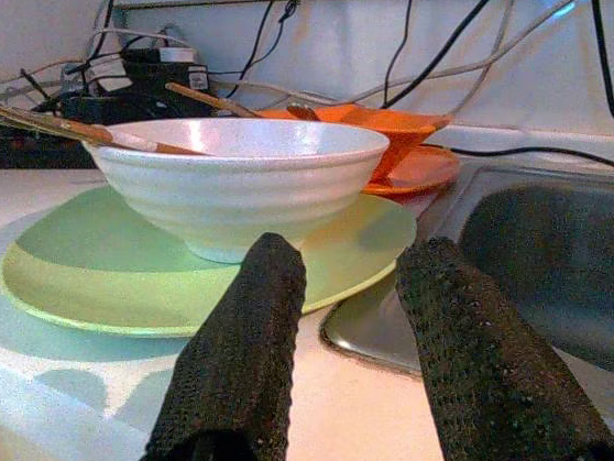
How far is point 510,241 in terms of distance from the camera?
434 millimetres

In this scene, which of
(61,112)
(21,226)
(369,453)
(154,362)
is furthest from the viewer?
(61,112)

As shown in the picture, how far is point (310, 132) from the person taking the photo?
29.4 centimetres

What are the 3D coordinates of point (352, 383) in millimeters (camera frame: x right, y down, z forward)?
(17, 56, 163)

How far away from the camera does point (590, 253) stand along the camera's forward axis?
44.6 centimetres

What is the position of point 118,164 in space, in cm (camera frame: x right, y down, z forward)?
(-8.0, -2.8, 18.9)

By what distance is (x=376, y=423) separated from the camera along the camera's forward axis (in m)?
0.146

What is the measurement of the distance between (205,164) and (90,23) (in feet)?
2.355

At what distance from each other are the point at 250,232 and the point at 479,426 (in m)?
0.155

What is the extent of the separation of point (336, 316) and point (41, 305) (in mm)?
122

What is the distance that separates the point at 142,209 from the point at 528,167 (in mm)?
422

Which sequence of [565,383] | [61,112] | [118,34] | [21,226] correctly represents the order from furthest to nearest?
[118,34], [61,112], [21,226], [565,383]

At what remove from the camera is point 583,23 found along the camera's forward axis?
17.95 inches

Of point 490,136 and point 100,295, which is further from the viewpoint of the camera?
point 490,136

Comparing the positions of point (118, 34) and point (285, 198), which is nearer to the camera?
point (285, 198)

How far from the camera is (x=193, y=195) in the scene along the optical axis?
19.1 centimetres

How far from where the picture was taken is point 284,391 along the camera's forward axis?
0.073 meters

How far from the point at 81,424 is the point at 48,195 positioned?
0.287 metres

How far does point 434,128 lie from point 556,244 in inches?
7.65

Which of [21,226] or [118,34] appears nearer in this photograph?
[21,226]

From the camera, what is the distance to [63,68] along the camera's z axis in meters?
0.699

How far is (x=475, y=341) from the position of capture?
0.069 meters

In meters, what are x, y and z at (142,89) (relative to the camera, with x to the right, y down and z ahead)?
(-0.235, -0.201, 0.636)
